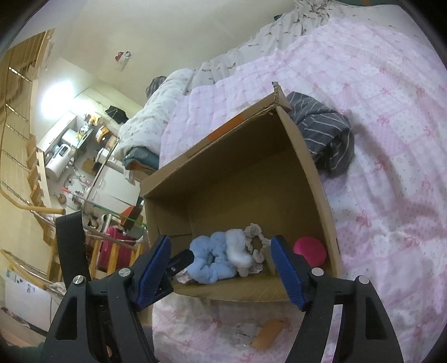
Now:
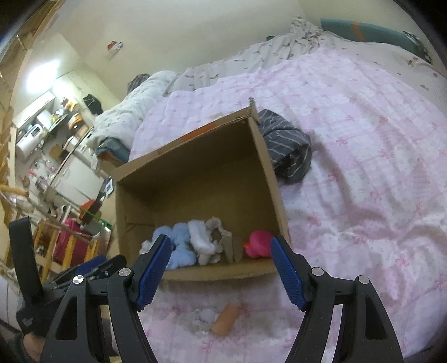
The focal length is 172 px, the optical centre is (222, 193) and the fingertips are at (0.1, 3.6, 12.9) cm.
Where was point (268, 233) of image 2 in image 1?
[314, 240]
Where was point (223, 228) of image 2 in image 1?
[263, 236]
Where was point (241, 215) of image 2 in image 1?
[283, 219]
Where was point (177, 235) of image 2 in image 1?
[215, 245]
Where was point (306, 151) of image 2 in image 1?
[347, 136]
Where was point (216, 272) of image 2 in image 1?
[257, 285]
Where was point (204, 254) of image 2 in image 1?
[240, 265]
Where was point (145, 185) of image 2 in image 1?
[177, 194]
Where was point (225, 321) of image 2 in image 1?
[266, 335]
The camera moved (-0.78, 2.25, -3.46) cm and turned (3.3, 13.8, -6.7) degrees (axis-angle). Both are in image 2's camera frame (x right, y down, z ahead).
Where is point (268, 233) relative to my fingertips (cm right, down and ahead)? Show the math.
Same point in image 1: (314, 240)
Lens distortion: too large to triangulate
Depth ≈ 24.1 cm
Right of the camera ≈ 6.7 cm
Down from the camera ≈ 5.8 cm
From the fingertips = (right, down, depth) - fingertips = (6.7, 5.8, 24.1) - (0.1, 3.6, 12.9) = (6.6, 2.2, 11.2) cm
Is that point where the fingertips would close? no
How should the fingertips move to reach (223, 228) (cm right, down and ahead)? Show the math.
Same point in image 1: (263, 236)
Lens distortion: small
Without the rotation = (263, 236) rotated by (-3.3, -13.8, 6.7) degrees = (215, 248)
Parallax in y = 248 - 228 = 20 px
Pixels from centre = 248 - 193 = 55 px
Depth = (focal length * move down - pixels from centre * move ahead) / parallax = (172 * 2.25 - 55 * (-3.46)) / 20 = (387 - (-190.3)) / 20 = 577.3 / 20 = 28.9 cm
Right of the camera = (x - centre x) * depth / focal length = (223 - 222) * 28.9 / 172 = 0.2 cm
Down from the camera = (y - centre y) * depth / focal length = (228 - 193) * 28.9 / 172 = 5.9 cm
From the fingertips = (right, down, depth) - fingertips = (0.2, 5.9, 28.9) - (0.1, 3.6, 12.9) = (0.1, 2.3, 16.0) cm
Is that point where the fingertips would close? no
